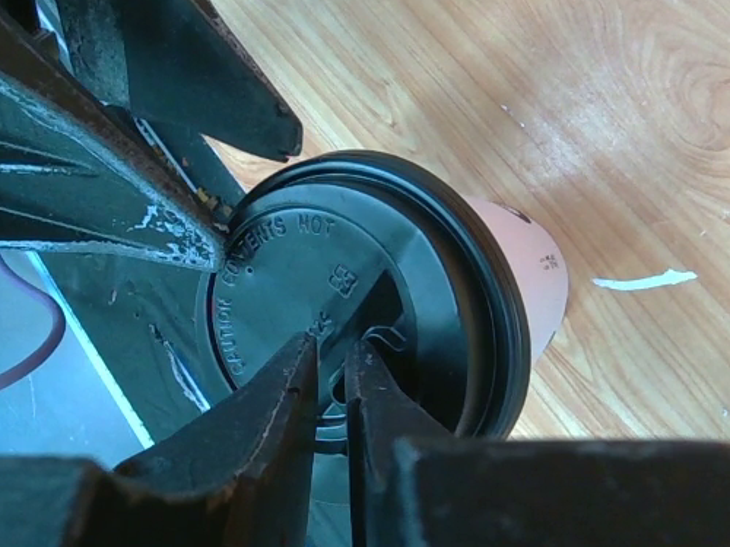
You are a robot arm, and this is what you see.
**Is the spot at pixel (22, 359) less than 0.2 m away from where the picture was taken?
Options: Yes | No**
No

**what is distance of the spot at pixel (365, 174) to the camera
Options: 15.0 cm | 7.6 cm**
15.0 cm

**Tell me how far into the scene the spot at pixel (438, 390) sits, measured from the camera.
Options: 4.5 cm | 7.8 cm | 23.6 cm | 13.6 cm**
13.6 cm

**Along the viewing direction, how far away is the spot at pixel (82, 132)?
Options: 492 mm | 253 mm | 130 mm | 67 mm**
130 mm

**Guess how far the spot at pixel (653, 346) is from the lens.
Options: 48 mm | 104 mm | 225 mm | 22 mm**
225 mm

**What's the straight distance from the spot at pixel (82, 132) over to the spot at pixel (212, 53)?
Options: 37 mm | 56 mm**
56 mm

